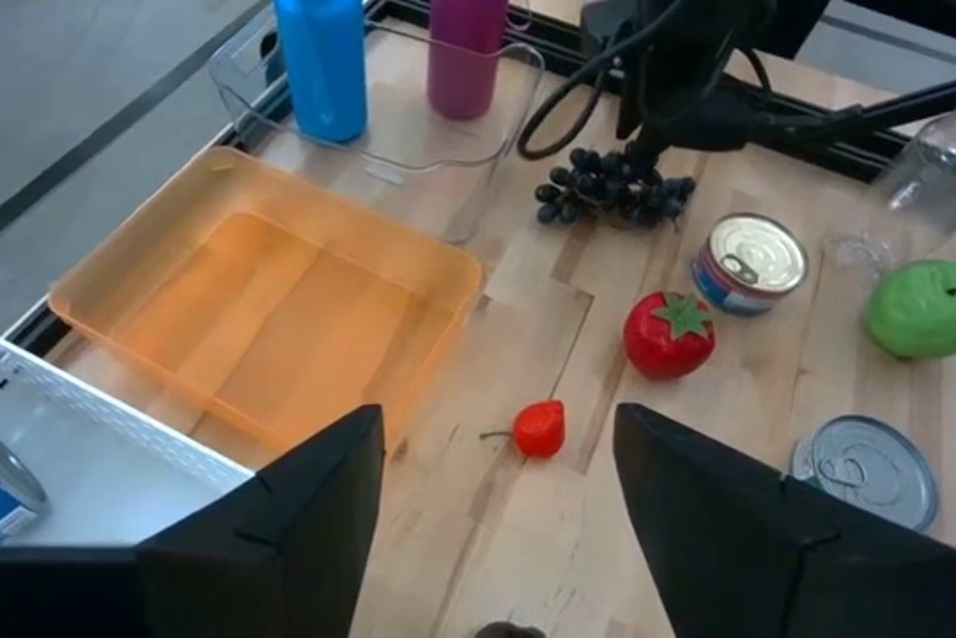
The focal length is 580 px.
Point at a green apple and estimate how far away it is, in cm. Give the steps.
Location: (932, 312)
Endpoints: (931, 261), (931, 357)
Size in the image = 357 − 261 = 96 px
Physical size ≈ 7.6 cm
Depth = focal length × physical size / size in the image = 580 × 7.6 / 96 = 45.9 cm
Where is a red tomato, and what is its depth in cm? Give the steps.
Location: (668, 328)
Endpoints: (624, 336), (714, 336)
Size in the image = 714 − 624 = 90 px
Physical size ≈ 6.4 cm
Depth = focal length × physical size / size in the image = 580 × 6.4 / 90 = 41.2 cm
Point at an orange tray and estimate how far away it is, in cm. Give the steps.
Location: (259, 291)
Endpoints: (203, 407), (320, 188)
Size in the image = √((320 − 203)² + (407 − 188)²) = 248 px
Physical size ≈ 19.4 cm
Depth = focal length × physical size / size in the image = 580 × 19.4 / 248 = 45.4 cm
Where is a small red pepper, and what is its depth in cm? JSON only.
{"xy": [539, 424], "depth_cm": 39.8}
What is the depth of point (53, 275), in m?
1.498
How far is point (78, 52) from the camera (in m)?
2.007
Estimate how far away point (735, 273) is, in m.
0.472
